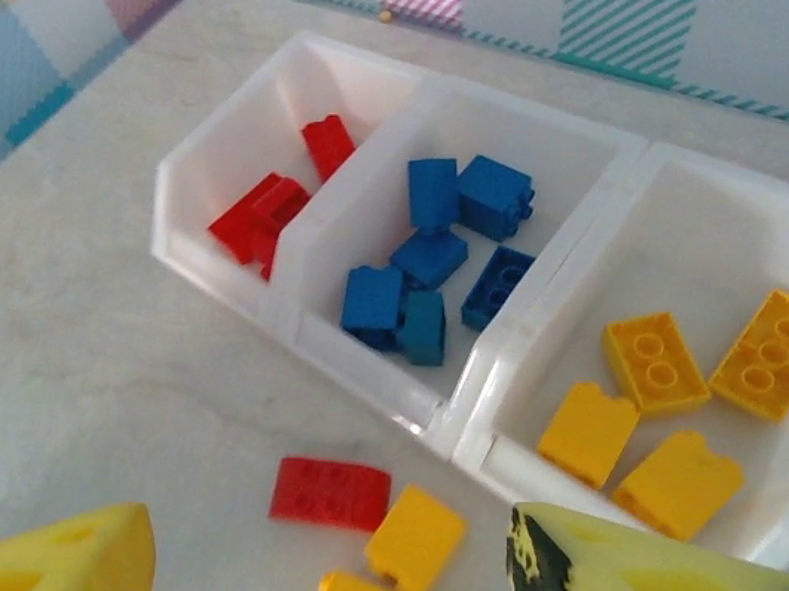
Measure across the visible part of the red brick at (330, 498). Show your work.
True size ≈ 3.1 cm
Edges: (327, 525), (336, 462)
Size in the image = √((336 − 327)² + (525 − 462)²) = 64 px
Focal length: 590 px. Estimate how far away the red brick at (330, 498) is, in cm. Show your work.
Distance from the camera = focal length × true size / size in the image = 590 × 3.1 / 64 = 28.6 cm
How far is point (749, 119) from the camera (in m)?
0.372
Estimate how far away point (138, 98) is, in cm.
54.8
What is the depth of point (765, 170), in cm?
34.9
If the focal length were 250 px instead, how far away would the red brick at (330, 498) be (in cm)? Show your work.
Distance from the camera = focal length × true size / size in the image = 250 × 3.1 / 64 = 12.1 cm
